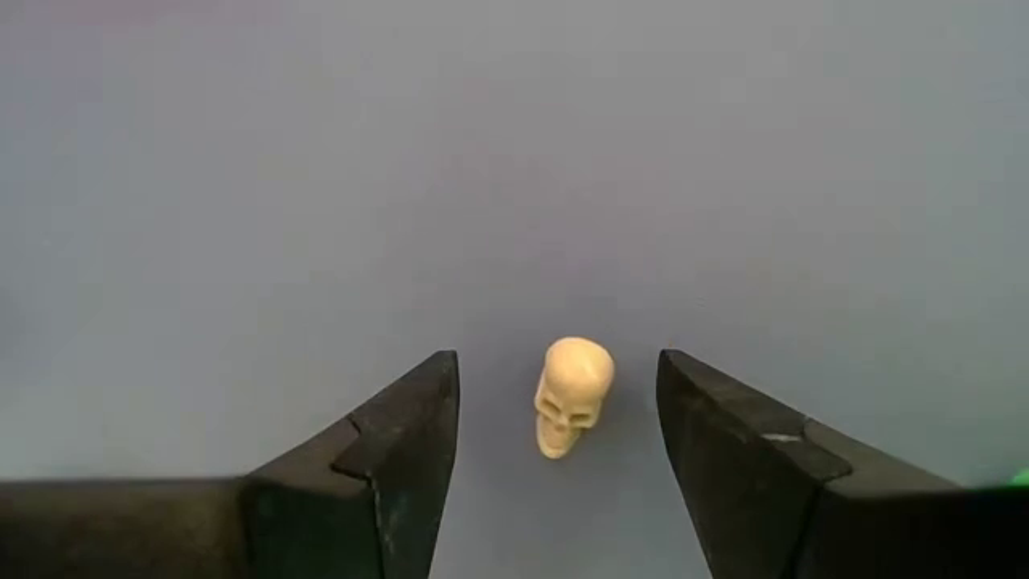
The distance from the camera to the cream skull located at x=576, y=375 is 10 cm.
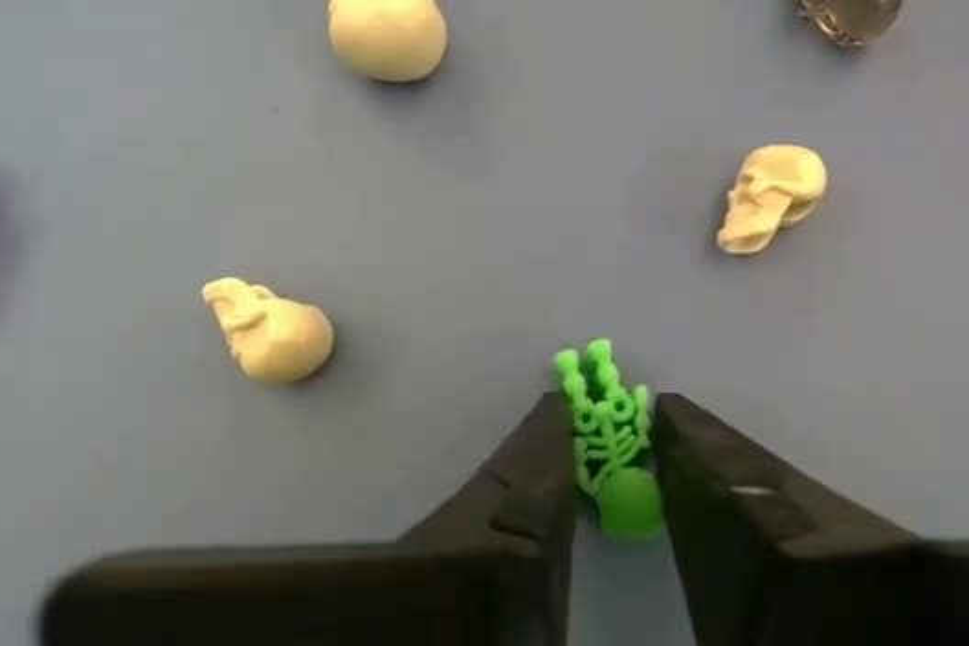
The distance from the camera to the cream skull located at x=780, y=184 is 11 cm.
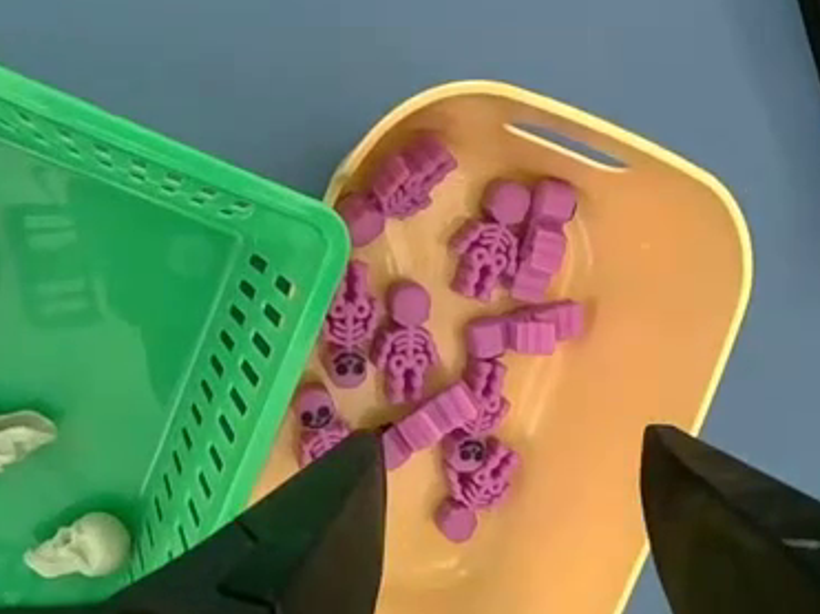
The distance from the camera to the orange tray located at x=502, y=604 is 22 cm.
